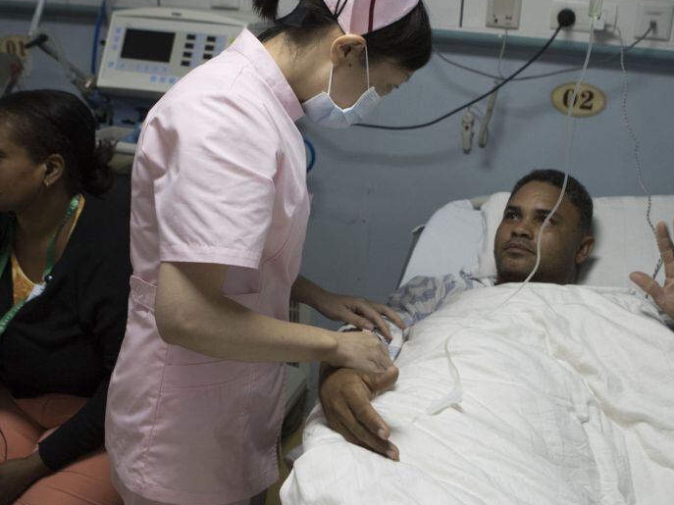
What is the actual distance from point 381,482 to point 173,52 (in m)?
1.58

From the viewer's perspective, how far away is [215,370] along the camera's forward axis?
3.65 feet

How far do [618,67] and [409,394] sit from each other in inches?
53.4

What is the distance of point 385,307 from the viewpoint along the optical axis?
1440 mm

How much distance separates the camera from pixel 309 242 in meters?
2.53

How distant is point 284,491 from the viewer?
0.91 m

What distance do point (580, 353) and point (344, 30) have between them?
750 mm

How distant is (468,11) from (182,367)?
144 cm

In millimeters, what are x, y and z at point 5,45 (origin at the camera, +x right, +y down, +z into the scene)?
(-1239, -775, 2690)

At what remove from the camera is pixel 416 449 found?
99 cm

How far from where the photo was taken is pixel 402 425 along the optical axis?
41.1 inches

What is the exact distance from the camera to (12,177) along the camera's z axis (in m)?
1.45

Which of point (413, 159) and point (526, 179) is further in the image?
point (413, 159)

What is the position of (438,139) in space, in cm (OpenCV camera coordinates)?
(33, -36, 224)

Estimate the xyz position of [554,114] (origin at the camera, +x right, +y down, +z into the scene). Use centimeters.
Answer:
(66, -42, 209)

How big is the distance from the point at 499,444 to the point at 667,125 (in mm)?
1367

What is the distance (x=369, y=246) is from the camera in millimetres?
2441

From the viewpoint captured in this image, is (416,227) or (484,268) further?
(416,227)

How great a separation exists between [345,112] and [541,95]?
1.20 metres

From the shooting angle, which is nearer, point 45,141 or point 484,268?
point 45,141

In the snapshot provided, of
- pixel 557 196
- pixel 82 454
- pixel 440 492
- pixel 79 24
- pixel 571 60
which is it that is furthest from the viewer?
pixel 79 24

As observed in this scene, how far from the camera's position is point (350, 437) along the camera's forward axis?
3.37 feet

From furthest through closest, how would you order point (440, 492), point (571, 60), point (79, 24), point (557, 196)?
1. point (79, 24)
2. point (571, 60)
3. point (557, 196)
4. point (440, 492)
